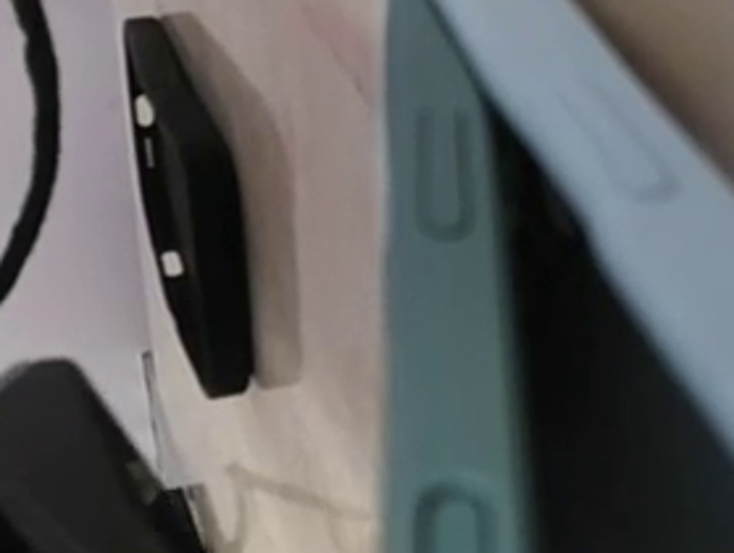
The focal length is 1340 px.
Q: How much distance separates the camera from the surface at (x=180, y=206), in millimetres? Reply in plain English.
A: The distance from the camera to the surface at (x=180, y=206) is 384 millimetres.
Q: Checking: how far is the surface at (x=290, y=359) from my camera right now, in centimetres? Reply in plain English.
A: The surface at (x=290, y=359) has a depth from the camera of 30.9 centimetres.
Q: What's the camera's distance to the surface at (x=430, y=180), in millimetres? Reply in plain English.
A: From the lens, the surface at (x=430, y=180) is about 96 millimetres away.
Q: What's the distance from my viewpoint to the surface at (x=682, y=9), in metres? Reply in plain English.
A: The distance from the camera to the surface at (x=682, y=9) is 0.108 metres.
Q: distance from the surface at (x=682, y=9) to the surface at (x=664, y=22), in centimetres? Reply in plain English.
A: A string stretched from the surface at (x=682, y=9) to the surface at (x=664, y=22) would measure 0.4 centimetres.
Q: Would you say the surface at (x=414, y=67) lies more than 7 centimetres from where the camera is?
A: yes
